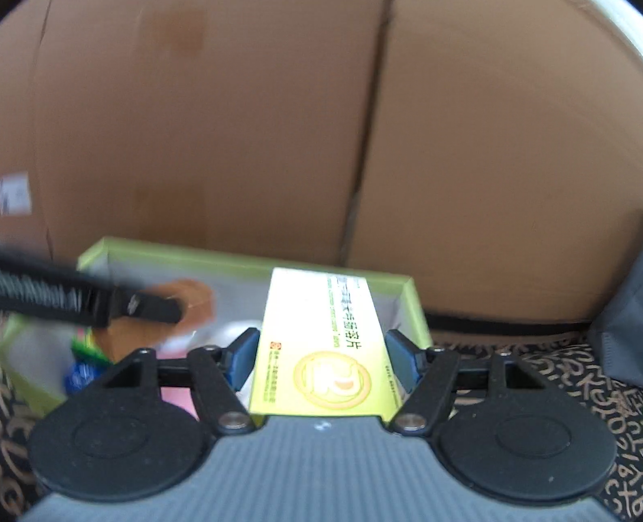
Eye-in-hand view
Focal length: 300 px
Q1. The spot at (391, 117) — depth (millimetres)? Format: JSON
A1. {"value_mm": 211}

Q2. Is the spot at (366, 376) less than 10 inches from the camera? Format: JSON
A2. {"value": true}

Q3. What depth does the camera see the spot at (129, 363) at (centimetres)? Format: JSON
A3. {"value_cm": 7.4}

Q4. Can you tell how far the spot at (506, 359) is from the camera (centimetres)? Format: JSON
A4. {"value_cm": 8.0}

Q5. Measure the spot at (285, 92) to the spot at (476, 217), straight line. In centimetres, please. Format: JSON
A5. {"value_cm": 20.0}

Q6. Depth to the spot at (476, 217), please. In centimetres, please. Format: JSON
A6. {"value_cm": 25.5}

